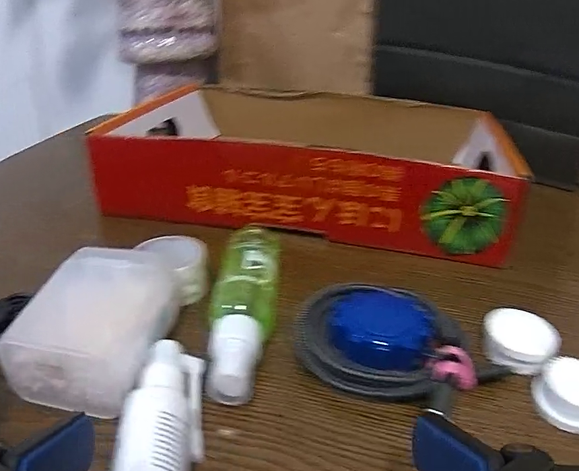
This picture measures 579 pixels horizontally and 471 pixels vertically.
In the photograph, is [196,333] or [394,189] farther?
[394,189]

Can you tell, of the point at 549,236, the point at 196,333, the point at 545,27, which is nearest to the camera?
the point at 196,333

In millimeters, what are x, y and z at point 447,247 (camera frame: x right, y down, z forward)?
(111, 7, 342)

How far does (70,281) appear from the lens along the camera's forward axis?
0.237 m

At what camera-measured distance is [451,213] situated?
1.082 ft

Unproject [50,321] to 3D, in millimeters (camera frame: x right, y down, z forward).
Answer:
(-110, 37, 209)

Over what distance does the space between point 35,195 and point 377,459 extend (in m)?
0.412

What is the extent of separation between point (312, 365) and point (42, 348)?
12.3 centimetres

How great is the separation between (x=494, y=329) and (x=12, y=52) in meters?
0.927

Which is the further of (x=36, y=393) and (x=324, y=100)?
(x=324, y=100)

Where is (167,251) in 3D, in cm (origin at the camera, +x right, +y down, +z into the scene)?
(-7.4, 0.9, 29.7)

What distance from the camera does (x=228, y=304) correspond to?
9.55 inches

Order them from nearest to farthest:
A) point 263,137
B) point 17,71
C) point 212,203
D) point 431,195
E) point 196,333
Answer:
point 196,333 < point 431,195 < point 212,203 < point 263,137 < point 17,71

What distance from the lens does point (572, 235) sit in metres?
0.405

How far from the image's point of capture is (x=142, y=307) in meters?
0.223

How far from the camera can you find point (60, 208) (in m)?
0.418

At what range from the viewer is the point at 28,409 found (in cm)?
20.4

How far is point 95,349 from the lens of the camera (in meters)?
0.196

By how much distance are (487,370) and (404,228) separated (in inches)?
5.34

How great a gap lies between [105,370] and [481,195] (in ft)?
0.838

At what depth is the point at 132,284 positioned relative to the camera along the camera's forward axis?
0.235m

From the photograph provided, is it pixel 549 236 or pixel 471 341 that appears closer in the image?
pixel 471 341

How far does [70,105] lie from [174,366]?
0.756m
